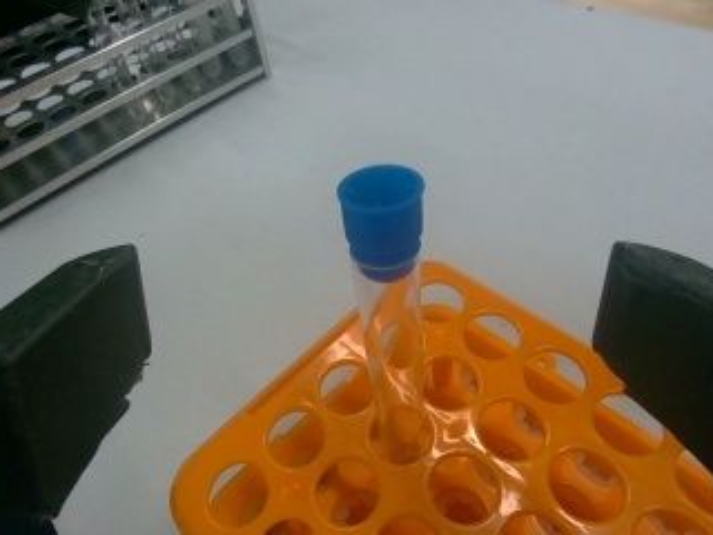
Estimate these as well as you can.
Measured from the camera, is the spot at pixel (x=261, y=346) farther than the capped tube @ (x=388, y=302)? Return a boolean. -> true
distance camera the spot at pixel (x=575, y=210)
Say it as you would aloud. -> ten inches
What's the z-distance of the spot at pixel (x=707, y=199) from the camera? Say it as you would aloud. -> ten inches
How much distance separates the camera from the spot at pixel (x=301, y=85)? Say it as you would aloud. -> fifteen inches
How far is the spot at pixel (x=56, y=232) from me, looking through this camera? Say it as you would aloud. -> twelve inches
How far does the camera sit from the spot at pixel (x=359, y=286)? Say it as you would aloud. -> four inches
